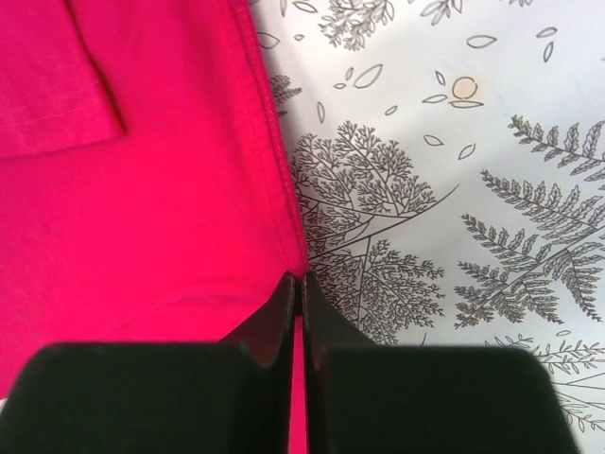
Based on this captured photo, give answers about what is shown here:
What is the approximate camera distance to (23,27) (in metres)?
0.146

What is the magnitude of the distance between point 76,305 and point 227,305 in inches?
3.75

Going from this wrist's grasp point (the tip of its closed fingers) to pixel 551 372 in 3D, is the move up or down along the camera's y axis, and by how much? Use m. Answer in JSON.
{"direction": "down", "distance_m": 0.042}

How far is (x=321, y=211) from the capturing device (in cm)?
15.6

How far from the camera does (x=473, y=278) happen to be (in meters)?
0.151

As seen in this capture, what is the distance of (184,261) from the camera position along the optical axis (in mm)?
177

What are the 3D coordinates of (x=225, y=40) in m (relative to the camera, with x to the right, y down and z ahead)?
(-0.027, -0.068, 0.131)

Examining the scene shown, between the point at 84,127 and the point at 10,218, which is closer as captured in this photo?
the point at 84,127

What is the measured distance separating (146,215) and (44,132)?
0.058m

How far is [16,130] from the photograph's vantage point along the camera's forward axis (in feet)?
0.548

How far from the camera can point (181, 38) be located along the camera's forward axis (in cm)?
13.4

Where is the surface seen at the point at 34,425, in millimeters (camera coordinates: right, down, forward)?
(-21, 16, 29)

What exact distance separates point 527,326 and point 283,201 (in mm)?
114

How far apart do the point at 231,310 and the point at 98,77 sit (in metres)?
0.117

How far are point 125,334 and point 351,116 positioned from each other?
0.560 ft

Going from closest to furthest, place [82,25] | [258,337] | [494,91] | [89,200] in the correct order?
1. [258,337]
2. [494,91]
3. [82,25]
4. [89,200]

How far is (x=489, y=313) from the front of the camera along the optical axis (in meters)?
0.156

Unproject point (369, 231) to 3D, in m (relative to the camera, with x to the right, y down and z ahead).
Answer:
(0.027, 0.000, 0.154)

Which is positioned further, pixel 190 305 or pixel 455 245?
pixel 190 305

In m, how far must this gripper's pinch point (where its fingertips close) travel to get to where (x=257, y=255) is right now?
0.026

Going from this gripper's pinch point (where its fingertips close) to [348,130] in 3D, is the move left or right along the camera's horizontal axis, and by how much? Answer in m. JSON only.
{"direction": "right", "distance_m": 0.018}

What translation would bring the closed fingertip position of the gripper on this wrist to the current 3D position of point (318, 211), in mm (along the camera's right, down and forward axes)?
(8, -27, 7)

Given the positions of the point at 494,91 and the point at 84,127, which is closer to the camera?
the point at 494,91

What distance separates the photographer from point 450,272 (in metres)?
0.152

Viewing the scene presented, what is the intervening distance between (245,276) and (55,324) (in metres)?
0.134

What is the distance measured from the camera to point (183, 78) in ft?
0.462

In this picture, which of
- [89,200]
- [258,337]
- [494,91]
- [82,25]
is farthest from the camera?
[89,200]
